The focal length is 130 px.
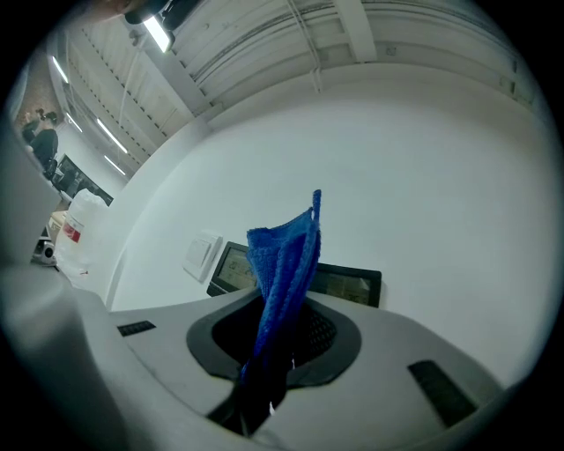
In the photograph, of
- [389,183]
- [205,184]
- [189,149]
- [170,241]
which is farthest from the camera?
[189,149]

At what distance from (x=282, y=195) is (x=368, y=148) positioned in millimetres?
176

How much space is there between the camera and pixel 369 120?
0.235 m

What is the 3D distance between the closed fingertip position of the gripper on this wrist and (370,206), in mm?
140

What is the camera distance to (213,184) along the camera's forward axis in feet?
1.187

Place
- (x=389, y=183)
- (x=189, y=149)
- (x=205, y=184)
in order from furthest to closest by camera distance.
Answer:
(x=189, y=149), (x=205, y=184), (x=389, y=183)

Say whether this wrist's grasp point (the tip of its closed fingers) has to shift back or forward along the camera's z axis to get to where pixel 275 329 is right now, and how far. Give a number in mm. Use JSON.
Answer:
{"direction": "back", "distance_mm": 41}

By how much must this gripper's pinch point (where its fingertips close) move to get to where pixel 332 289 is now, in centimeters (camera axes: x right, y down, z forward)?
(5.3, 0.6, 0.3)

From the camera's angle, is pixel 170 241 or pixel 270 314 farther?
pixel 170 241

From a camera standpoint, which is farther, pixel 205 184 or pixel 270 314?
pixel 205 184

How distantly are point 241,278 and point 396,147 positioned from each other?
315 millimetres

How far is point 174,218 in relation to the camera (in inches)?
15.12

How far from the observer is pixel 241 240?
0.208 meters

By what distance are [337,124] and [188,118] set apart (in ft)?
6.298

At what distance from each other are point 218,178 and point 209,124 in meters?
1.457

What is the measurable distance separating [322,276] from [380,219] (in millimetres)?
90

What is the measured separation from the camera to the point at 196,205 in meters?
0.344

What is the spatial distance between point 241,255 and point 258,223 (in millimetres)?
59

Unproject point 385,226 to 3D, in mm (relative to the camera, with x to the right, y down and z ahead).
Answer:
(112, 2, 123)

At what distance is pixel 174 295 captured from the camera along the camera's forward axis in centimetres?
21.6

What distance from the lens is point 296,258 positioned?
0.075m

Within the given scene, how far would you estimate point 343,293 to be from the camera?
104mm

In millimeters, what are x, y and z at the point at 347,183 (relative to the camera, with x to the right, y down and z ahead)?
(93, -58, 174)

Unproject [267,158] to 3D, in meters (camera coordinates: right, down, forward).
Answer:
(-0.037, -0.163, 0.309)

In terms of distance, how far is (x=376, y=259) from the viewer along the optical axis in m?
0.113

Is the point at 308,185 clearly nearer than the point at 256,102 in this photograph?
Yes

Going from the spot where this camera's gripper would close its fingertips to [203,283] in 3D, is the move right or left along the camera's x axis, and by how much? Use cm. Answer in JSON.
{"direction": "left", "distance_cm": 12.8}
